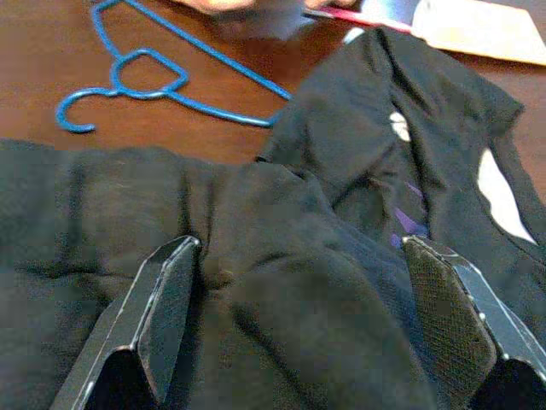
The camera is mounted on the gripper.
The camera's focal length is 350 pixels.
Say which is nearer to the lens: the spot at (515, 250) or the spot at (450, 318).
the spot at (450, 318)
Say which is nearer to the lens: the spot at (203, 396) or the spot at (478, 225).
the spot at (203, 396)
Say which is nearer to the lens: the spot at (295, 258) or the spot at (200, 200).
the spot at (295, 258)
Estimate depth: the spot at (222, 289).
approx. 10.8 cm
